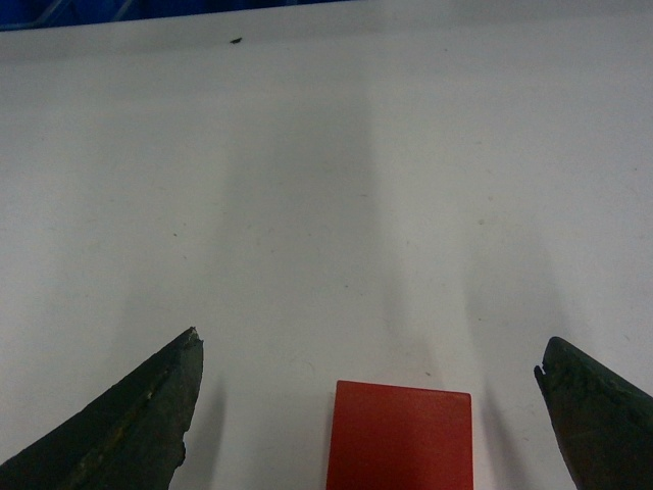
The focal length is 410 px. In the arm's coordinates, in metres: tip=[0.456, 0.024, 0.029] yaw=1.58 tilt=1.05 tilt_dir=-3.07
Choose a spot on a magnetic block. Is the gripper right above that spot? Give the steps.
Magnetic block: pixel (400, 433)
Going straight down, the gripper lands at: (374, 385)
Gap right in the image ≈ 0.007 m
Gap up in the image ≈ -0.019 m
Image right, in the arm's axes = (cos(yaw), sin(yaw)) = (cos(1.58), sin(1.58)) = (-0.009, 1.000)
Image up, in the arm's axes = (-sin(yaw), cos(yaw)) = (-1.000, -0.009)
Move = gap right · image right + gap up · image up = 0.007 · (-0.009, 1.000) + (-0.019) · (-1.000, -0.009) = (0.019, 0.007) m
Target = tip + move = (0.456, 0.024) + (0.019, 0.007) = (0.475, 0.031) m
Length of the move = √(0.019² + 0.007²) = 0.02025 m
Lined up (within 0.02 m)? 0.02025 ≥ 0.02, so no
